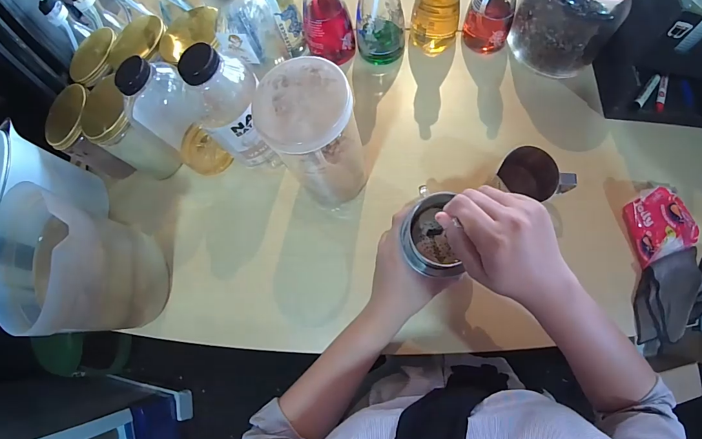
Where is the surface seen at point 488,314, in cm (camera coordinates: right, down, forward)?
(17.1, 12.2, 47.2)

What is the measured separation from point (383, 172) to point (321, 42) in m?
0.20

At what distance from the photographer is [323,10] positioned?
0.50 metres

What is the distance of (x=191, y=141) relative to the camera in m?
0.55

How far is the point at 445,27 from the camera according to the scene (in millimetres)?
506

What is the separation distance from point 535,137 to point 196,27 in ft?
1.57

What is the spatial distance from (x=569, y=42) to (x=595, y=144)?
6.29 inches

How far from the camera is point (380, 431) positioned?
287mm

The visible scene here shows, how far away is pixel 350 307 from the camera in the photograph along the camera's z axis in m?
0.49

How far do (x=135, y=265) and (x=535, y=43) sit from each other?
0.64 metres

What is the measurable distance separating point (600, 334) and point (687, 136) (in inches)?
17.18

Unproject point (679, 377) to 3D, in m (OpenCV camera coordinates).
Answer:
(1.189, 0.620, 1.020)

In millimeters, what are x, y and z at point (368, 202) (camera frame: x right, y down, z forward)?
(23, -22, 522)

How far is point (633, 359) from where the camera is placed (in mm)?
319

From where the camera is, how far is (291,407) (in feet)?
1.41

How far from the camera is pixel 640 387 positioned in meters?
0.31

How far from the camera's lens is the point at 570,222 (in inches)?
18.97
